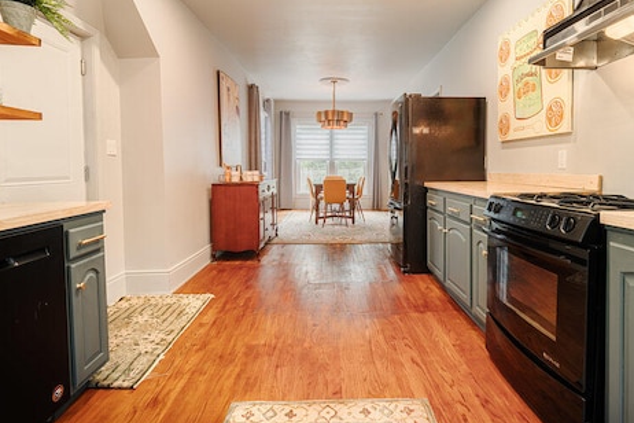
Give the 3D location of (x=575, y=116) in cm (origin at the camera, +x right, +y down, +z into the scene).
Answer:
(166, -61, 208)

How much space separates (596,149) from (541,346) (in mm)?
1258

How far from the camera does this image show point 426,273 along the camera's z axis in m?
3.55

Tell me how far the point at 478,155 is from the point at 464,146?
0.17 meters

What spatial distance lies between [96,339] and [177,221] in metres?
1.62

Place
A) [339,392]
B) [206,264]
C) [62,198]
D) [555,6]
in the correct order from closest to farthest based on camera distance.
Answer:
[339,392]
[555,6]
[62,198]
[206,264]

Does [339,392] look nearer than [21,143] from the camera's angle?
Yes

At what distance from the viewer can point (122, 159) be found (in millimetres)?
3069

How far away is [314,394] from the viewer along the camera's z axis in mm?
1772

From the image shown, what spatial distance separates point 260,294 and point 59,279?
1.73 metres

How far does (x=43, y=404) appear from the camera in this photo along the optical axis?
4.96 feet

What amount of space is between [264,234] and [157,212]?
1721mm

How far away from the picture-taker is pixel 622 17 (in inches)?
45.3

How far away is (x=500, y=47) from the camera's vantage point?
2.87 metres

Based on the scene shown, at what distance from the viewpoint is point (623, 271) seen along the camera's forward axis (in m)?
1.10

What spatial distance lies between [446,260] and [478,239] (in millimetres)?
629

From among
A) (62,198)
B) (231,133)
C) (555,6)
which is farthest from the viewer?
(231,133)

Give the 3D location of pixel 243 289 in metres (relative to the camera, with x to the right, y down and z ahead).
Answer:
(-0.64, 0.68, 3.28)

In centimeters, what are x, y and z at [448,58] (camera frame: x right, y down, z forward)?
(173, -201, 431)

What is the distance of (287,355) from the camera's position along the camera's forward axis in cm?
214

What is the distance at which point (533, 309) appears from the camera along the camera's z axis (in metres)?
1.55

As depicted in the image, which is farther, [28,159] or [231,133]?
[231,133]
